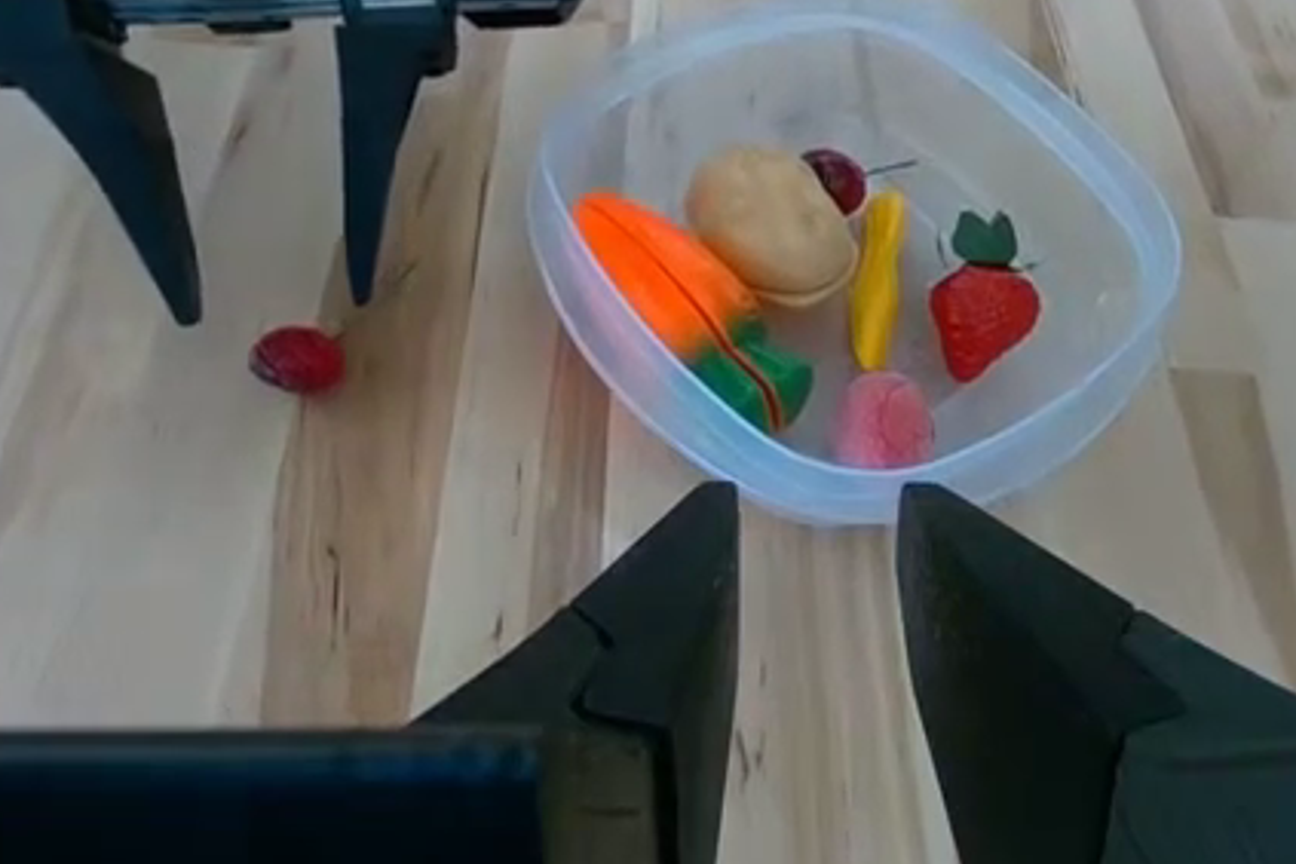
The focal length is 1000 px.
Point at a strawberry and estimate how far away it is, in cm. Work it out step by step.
Position in the image: (988, 304)
Edge pixels: (933, 306), (1027, 279)
Span in the image = √((1027 - 933)² + (306 - 279)²) = 98 px
Real span ≈ 2.9 cm
Depth = focal length × real span / span in the image = 1000 × 2.9 / 98 = 29.6 cm
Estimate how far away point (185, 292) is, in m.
0.253
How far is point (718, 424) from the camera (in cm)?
25.8
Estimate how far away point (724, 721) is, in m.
0.089
